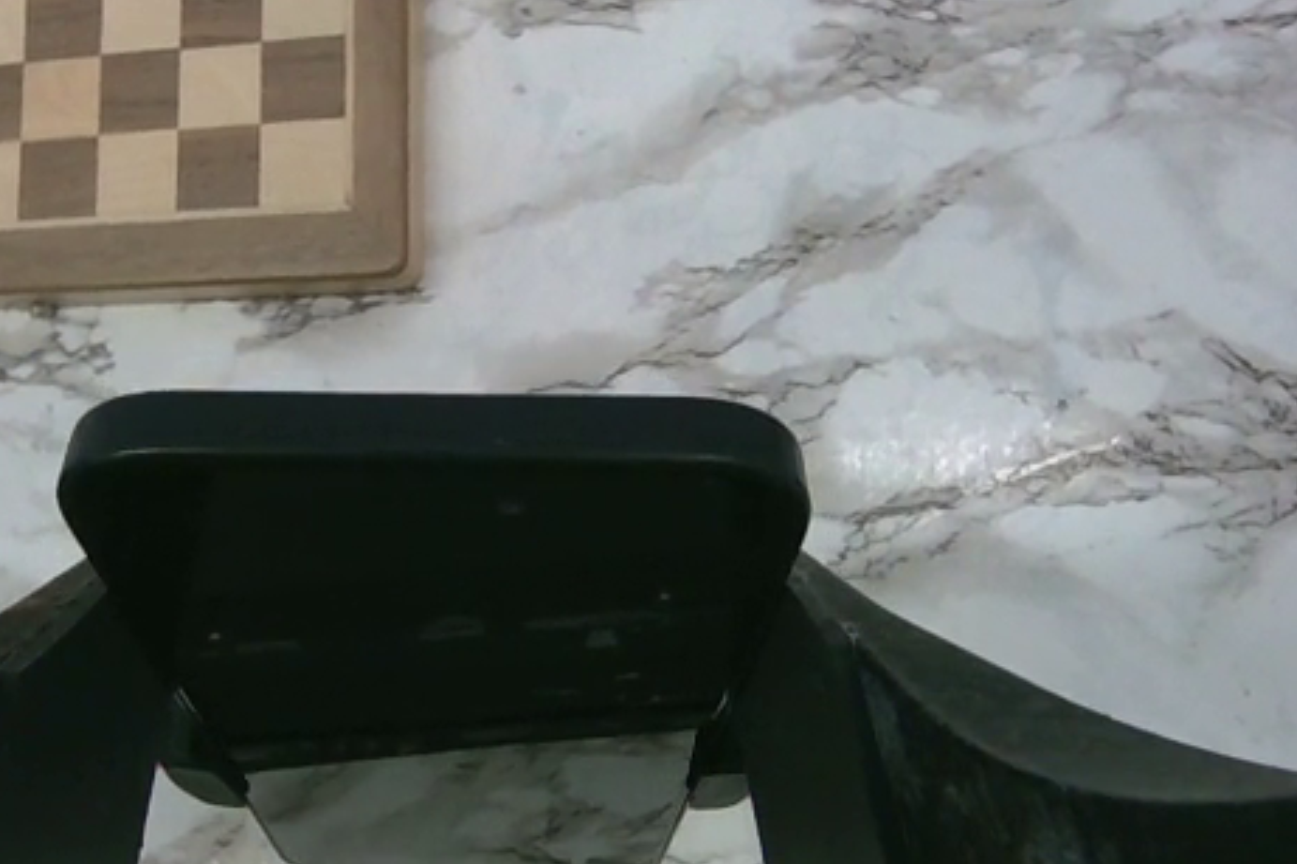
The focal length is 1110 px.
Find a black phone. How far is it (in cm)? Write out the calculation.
Location: (451, 629)
Endpoints: (138, 632), (757, 637)
Apparent span = √((757 - 138)² + (637 - 632)²) = 619 px
Real span ≈ 7.1 cm
Distance = focal length · real span / apparent span = 1110 · 7.1 / 619 = 12.7 cm
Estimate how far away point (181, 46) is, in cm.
39.3
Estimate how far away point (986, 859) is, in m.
0.070
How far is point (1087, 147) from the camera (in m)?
0.364
